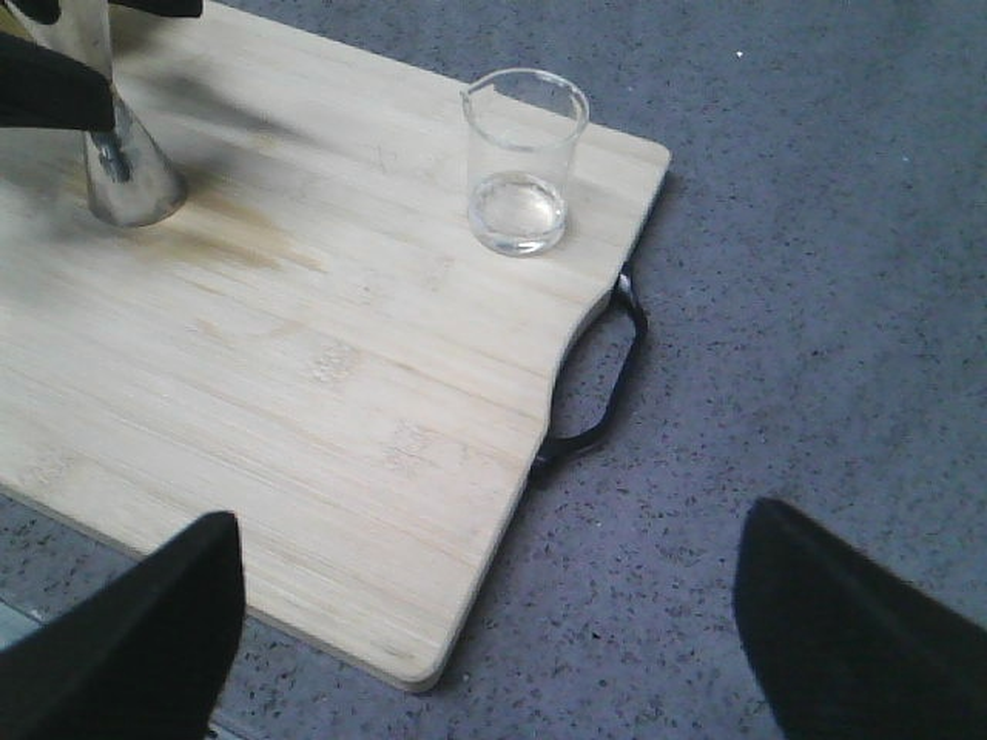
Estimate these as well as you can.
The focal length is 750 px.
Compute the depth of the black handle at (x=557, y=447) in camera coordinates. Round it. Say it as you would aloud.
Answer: Eleven inches
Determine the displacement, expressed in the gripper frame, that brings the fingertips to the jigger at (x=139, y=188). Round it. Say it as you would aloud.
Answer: Left six inches, up one inch, forward nine inches
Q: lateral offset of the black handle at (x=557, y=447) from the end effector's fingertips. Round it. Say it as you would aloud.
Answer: Right one inch
